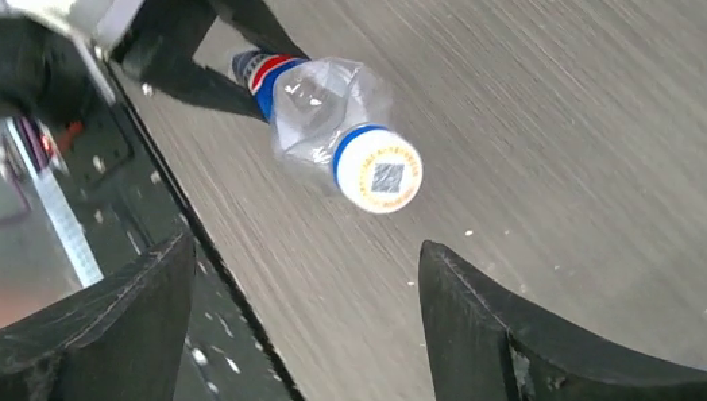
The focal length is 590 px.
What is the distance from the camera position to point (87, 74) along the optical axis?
0.59 m

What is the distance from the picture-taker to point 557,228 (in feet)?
1.52

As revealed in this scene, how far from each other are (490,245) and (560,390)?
16.55 inches

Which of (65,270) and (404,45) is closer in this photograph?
(404,45)

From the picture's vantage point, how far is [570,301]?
45.2 centimetres

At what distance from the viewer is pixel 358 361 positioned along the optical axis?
0.48 m

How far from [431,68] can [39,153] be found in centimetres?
42.2

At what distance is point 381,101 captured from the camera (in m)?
0.26

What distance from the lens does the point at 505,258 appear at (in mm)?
469

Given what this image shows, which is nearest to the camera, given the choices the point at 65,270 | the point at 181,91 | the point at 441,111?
the point at 181,91

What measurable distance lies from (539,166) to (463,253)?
0.300ft

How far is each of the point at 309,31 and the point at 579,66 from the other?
9.46 inches

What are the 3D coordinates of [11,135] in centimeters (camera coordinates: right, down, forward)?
(-38.1, -7.2, 62.1)

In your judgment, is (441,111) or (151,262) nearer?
(151,262)

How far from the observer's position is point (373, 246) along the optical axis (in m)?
0.50

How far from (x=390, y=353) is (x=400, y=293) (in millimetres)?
48

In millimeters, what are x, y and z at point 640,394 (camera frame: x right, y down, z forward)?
(23, 15, 48)

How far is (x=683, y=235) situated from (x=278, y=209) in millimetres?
320

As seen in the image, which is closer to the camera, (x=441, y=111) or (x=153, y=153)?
(x=441, y=111)

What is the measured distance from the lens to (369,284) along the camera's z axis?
0.49m

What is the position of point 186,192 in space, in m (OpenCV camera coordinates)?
(-0.161, -0.008, 0.552)

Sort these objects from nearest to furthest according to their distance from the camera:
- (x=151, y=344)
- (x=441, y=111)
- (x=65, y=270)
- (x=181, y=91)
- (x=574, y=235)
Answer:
(x=151, y=344) < (x=181, y=91) < (x=574, y=235) < (x=441, y=111) < (x=65, y=270)

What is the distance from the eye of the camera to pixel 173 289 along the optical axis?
12.6 cm
